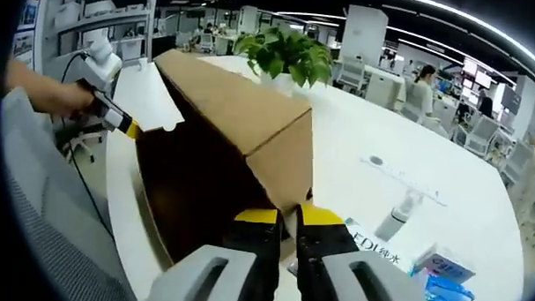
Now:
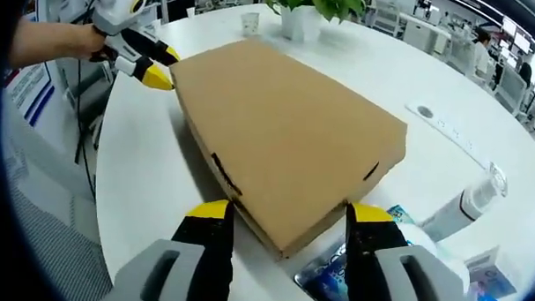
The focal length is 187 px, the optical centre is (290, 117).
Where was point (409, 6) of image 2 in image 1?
[374, 58]
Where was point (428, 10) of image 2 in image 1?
[393, 60]
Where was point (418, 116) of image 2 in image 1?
[369, 165]
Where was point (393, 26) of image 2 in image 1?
[358, 79]
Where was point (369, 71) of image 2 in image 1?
[332, 130]
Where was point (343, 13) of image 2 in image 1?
[313, 80]
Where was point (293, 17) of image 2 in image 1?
[271, 82]
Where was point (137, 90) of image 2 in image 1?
hidden
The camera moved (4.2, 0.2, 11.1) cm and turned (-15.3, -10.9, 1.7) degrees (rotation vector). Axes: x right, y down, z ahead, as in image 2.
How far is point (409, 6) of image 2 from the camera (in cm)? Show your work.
In image 1: (374, 58)
Lens distortion: too large to triangulate
Estimated depth: about 361.1 cm
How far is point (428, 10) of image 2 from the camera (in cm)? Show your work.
In image 1: (393, 60)
Lens distortion: too large to triangulate
Estimated depth: about 345.8 cm
